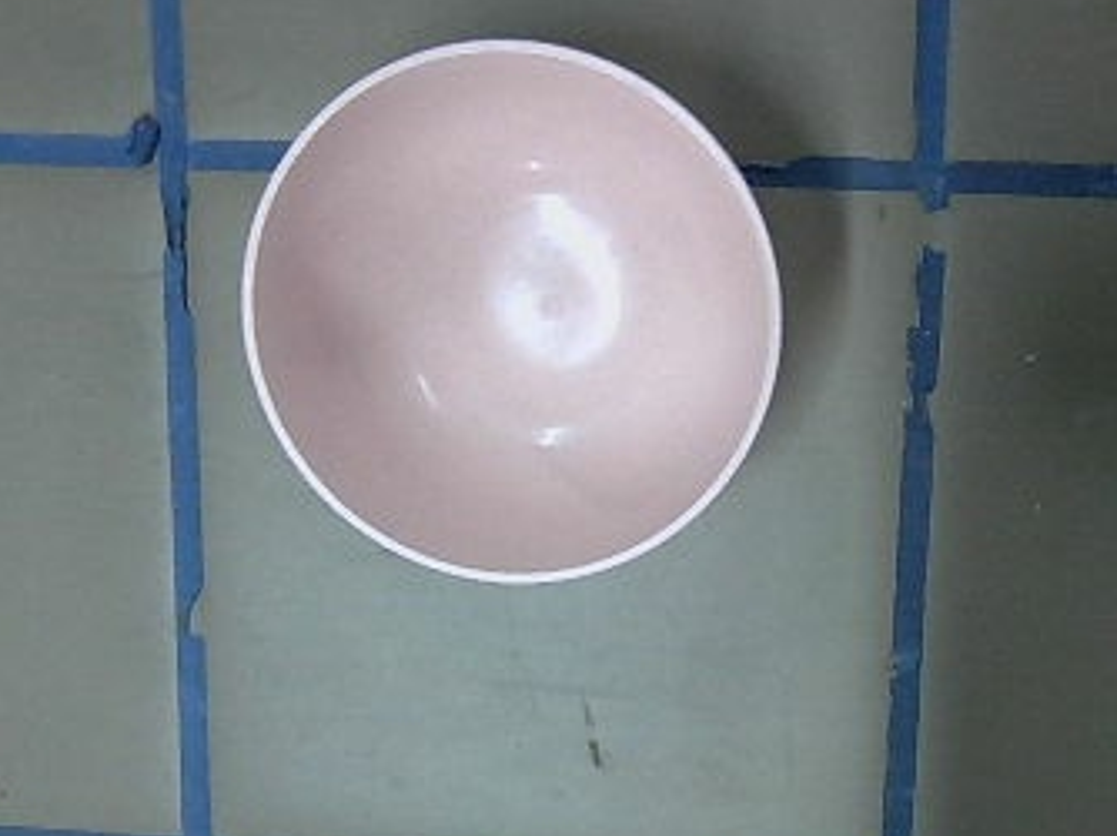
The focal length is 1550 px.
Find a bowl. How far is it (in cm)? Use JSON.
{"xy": [510, 305], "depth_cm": 48.6}
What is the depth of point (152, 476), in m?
0.51
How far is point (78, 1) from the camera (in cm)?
48.4
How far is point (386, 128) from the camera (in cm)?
44.0
